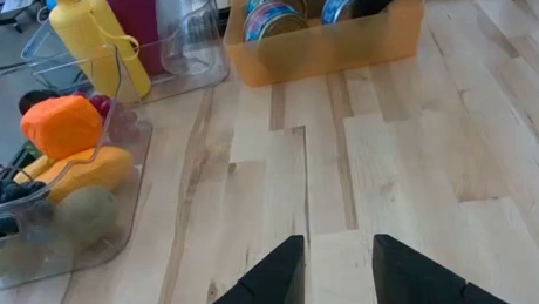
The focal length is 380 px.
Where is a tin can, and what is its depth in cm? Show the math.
Position in the image: (274, 19)
Edges: (245, 25), (296, 12)
Apparent size = √((296 − 245)² + (25 − 12)²) = 53 px
Real size ≈ 7.0 cm
Distance from the camera = focal length × real size / apparent size = 380 × 7.0 / 53 = 50.2 cm
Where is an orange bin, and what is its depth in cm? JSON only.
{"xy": [370, 39], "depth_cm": 47.1}
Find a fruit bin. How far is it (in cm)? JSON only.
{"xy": [72, 236], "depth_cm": 33.7}
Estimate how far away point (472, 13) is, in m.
0.538
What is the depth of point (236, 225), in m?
0.357
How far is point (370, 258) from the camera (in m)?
0.306
